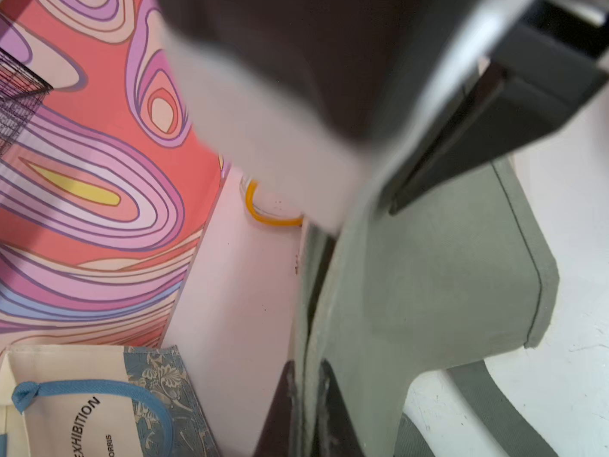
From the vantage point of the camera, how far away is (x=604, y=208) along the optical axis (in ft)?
1.098

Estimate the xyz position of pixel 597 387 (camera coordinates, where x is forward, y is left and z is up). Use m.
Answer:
(0.290, -0.287, -0.145)

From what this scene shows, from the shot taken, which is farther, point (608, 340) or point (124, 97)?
point (124, 97)

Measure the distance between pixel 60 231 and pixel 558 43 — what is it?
2.059ft

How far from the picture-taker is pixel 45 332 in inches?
18.78

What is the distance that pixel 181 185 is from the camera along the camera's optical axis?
2.141 ft

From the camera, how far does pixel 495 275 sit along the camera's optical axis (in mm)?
233

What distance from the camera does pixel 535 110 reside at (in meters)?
0.082

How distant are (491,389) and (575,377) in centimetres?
7.8

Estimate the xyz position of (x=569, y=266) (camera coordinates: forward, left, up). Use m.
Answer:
(0.332, -0.304, -0.040)

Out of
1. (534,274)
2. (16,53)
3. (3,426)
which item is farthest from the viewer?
(16,53)

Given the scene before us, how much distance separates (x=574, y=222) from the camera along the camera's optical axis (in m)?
0.343

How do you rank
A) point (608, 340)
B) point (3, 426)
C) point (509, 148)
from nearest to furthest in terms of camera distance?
1. point (509, 148)
2. point (608, 340)
3. point (3, 426)

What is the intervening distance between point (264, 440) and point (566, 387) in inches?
14.81

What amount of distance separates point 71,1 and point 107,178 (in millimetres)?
276

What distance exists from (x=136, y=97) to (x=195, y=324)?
1.428 ft

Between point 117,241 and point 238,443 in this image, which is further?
point 117,241

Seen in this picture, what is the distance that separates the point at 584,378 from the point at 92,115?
764 mm

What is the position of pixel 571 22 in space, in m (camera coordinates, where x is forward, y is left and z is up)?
(0.072, -0.069, 0.050)

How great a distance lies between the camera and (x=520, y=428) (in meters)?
0.305

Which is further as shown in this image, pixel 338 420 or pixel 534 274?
pixel 534 274

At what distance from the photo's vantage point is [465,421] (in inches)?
12.95

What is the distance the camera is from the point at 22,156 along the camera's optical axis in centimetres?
43.5
